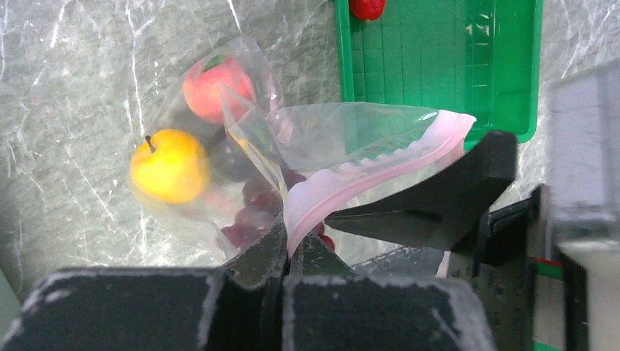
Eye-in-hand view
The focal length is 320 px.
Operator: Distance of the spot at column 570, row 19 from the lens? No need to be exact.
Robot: The spot at column 570, row 19 is at a depth of 0.44 m.
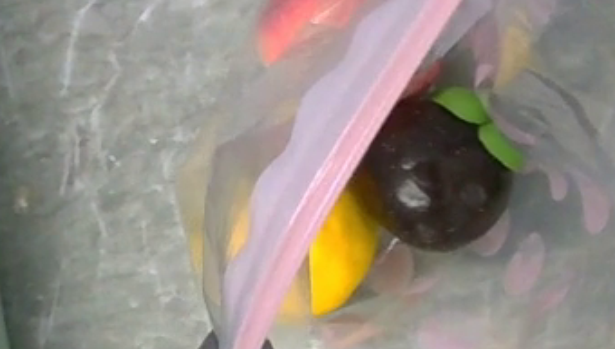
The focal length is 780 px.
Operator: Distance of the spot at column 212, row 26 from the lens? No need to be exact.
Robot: The spot at column 212, row 26 is at a depth of 0.39 m.
